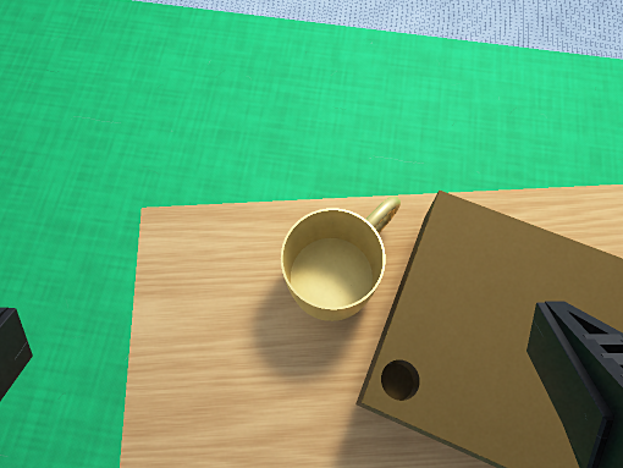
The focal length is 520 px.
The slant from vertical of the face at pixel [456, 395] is 90°.
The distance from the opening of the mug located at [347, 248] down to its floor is 6 centimeters.
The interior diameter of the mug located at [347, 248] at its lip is 7 centimeters.
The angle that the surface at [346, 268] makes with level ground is 0°.
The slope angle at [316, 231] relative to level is 87°.
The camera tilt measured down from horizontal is 71°.
